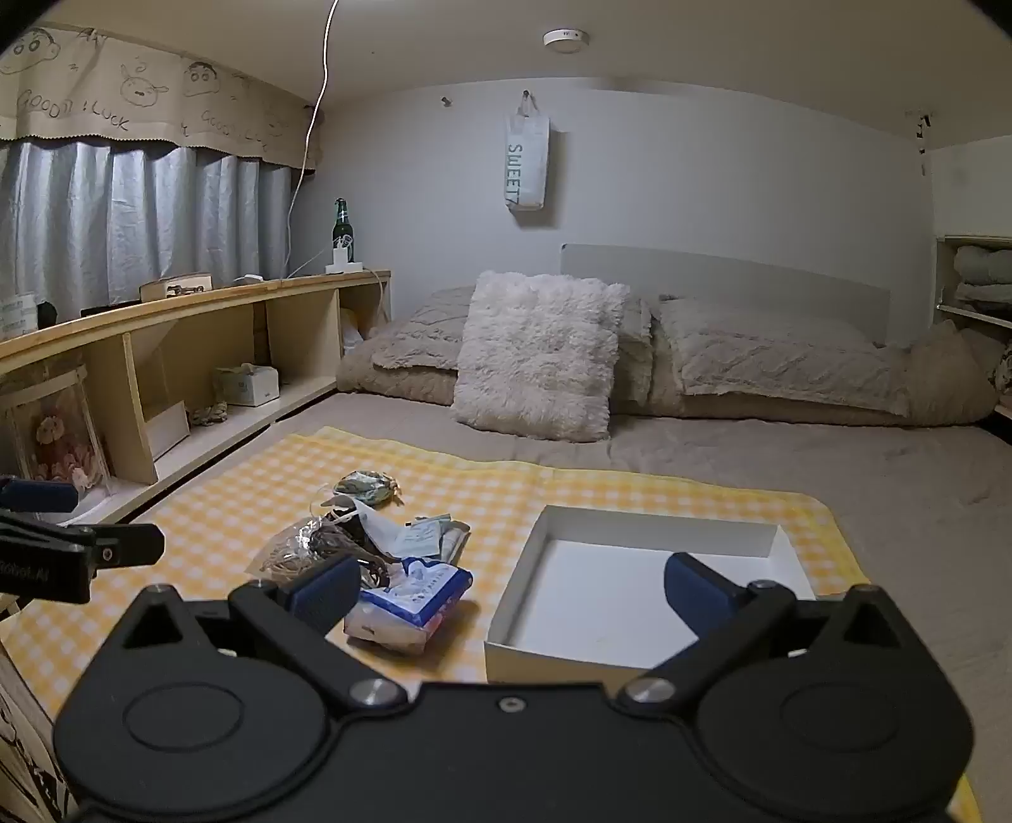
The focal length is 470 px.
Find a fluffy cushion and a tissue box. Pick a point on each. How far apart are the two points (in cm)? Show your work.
Fluffy cushion: at (539, 352), depth ≈ 97.2 cm
Tissue box: at (247, 384), depth ≈ 95.6 cm
Offset in the image plane ≈ 66.9 cm
Depth offset = 97.2 - 95.6 = 1.6 cm
Total distance = √(offset in the image plane² + depth offset²) = √(66.9² + 1.6²) = 66.9 cm
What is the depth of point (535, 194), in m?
1.218
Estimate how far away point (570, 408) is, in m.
0.950
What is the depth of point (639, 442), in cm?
94.8
